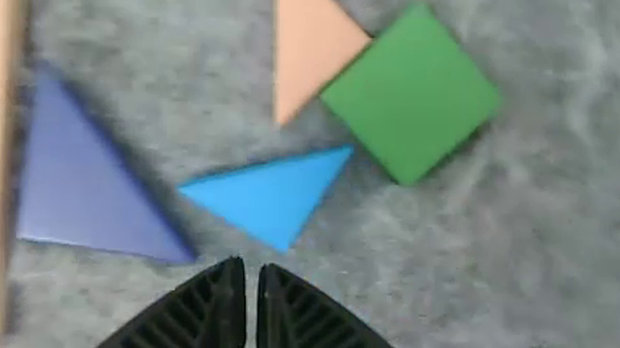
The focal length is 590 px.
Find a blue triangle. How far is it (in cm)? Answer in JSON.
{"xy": [268, 197], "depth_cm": 16.1}
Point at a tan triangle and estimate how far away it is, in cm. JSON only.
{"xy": [309, 33], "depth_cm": 15.8}
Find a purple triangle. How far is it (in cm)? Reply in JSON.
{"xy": [78, 180], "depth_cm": 15.8}
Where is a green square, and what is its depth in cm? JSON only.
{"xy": [411, 92], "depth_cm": 15.7}
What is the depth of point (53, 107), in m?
0.155
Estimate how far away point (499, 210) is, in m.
0.170
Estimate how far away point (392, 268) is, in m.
0.172
